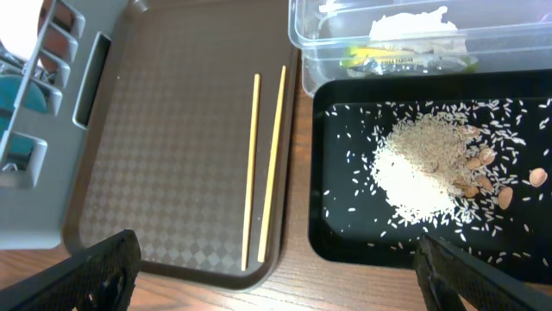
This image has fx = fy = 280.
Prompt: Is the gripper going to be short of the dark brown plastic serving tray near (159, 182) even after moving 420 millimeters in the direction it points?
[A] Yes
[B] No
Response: B

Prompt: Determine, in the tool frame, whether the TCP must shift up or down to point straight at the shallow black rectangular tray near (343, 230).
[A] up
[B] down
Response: B

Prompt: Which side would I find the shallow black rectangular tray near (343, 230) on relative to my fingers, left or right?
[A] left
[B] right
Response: B

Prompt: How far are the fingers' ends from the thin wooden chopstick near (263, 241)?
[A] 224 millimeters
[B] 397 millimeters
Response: A

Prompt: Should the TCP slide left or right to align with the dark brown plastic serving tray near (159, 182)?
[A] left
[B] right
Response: A

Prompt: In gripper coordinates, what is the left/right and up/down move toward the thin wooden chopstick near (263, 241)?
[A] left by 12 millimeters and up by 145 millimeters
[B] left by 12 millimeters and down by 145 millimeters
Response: B

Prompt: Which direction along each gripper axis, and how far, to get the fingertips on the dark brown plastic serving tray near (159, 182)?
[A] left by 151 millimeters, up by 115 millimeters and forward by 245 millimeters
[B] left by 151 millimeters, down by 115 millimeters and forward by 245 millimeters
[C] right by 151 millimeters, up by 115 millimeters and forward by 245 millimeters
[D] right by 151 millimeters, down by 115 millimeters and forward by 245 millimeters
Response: B

